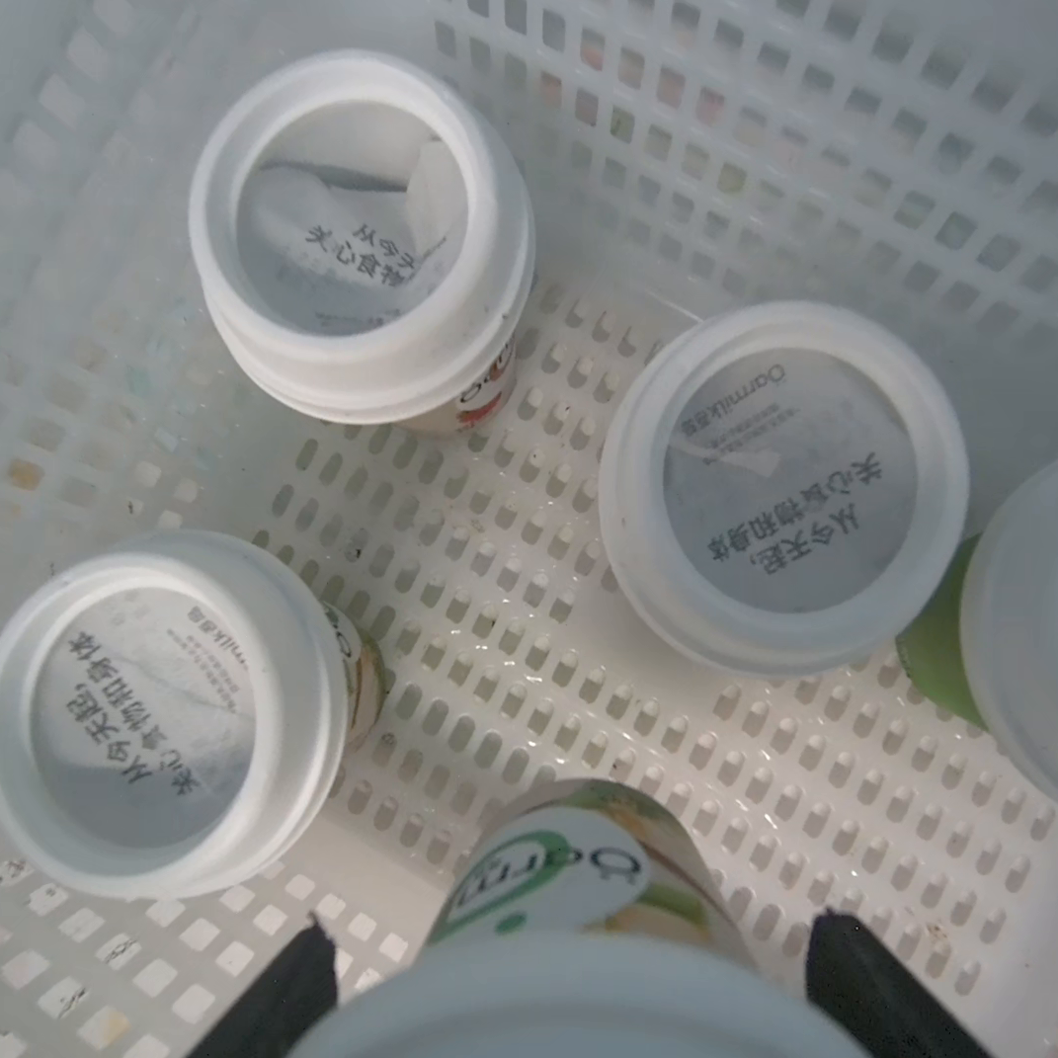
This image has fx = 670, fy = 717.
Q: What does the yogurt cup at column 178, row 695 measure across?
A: The yogurt cup at column 178, row 695: about 0.072 m.
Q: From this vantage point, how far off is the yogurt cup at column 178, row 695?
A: It's about 0.146 m away.
